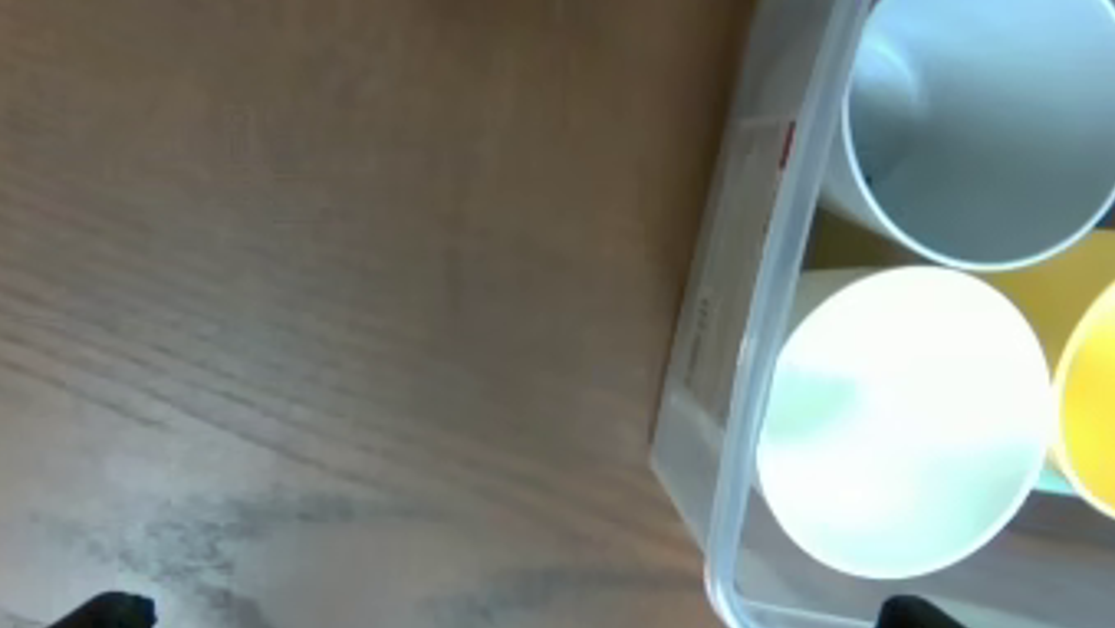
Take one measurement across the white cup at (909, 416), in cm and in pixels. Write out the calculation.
Real span ≈ 7.6 cm
Edges: (870, 575), (946, 272)
Span in pixels = sqrt((946 - 870)^2 + (575 - 272)^2) = 312 px
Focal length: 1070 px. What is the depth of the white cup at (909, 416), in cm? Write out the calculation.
Depth = focal length * real span / span in pixels = 1070 * 7.6 / 312 = 26.1 cm
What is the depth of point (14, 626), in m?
0.324
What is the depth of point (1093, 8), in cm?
25.5
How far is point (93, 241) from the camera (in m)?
0.314
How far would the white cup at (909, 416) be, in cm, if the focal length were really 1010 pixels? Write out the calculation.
Depth = focal length * real span / span in pixels = 1010 * 7.6 / 312 = 24.6 cm
